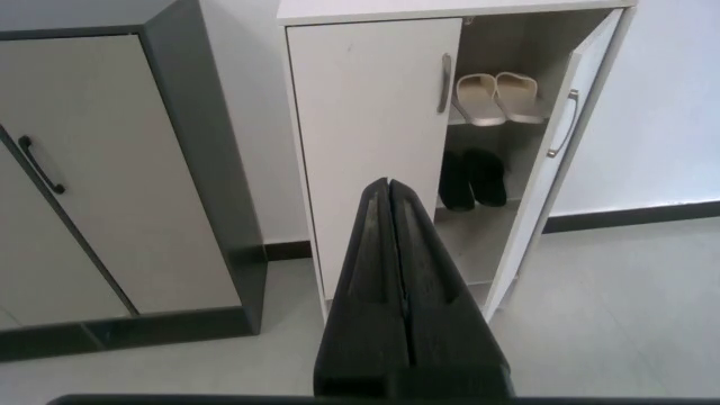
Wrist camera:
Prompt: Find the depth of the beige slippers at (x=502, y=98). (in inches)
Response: ~29.8 inches

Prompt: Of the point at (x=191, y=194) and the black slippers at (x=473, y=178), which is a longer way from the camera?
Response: The black slippers at (x=473, y=178)

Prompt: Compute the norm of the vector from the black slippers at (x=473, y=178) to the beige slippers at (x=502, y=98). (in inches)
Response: ~8.2 inches

